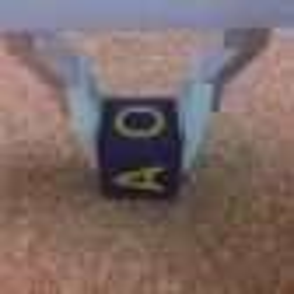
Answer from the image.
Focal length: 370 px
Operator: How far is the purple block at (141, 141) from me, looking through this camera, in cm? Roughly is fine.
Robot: About 15 cm from the camera.
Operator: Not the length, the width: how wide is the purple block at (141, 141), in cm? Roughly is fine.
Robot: That'd be about 3 cm.
